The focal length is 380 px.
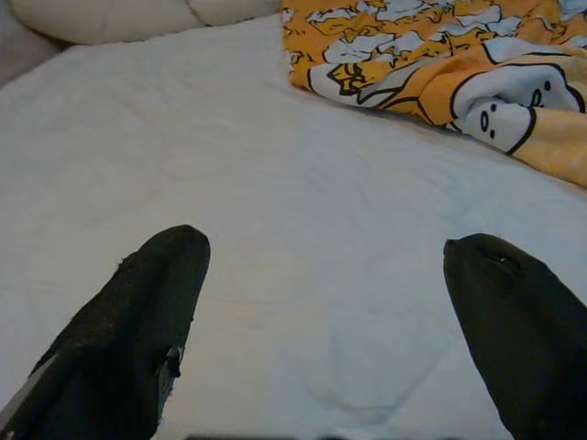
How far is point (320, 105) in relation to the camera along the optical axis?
23.71 inches

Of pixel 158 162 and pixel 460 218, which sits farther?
pixel 158 162

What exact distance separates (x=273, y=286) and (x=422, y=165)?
23.8cm

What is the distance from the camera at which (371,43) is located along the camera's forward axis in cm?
76.2

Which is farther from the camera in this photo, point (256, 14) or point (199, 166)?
point (256, 14)

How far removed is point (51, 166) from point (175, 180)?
0.228 m

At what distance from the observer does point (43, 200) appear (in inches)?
19.80

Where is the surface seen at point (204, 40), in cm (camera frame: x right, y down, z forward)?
(-23.9, -47.4, 97.1)

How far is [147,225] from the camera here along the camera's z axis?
437mm

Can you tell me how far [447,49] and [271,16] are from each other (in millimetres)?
578

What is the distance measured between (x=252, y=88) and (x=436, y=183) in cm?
41.7

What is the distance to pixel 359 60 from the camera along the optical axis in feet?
2.316

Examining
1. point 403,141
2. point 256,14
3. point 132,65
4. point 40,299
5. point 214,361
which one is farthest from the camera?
point 256,14

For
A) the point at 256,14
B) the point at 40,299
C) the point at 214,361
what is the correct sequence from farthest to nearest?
the point at 256,14 > the point at 40,299 > the point at 214,361

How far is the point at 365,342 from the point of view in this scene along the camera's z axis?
0.296 m

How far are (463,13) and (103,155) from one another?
819 millimetres

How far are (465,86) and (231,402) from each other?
422mm

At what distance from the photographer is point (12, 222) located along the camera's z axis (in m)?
0.474

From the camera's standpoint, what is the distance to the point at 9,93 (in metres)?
0.884

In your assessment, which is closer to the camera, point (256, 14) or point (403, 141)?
point (403, 141)

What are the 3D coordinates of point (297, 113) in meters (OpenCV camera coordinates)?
(0.002, -0.173, 0.596)

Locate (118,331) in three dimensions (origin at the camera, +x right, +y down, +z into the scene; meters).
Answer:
(-0.029, 0.018, 0.060)

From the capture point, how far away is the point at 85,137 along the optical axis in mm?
640
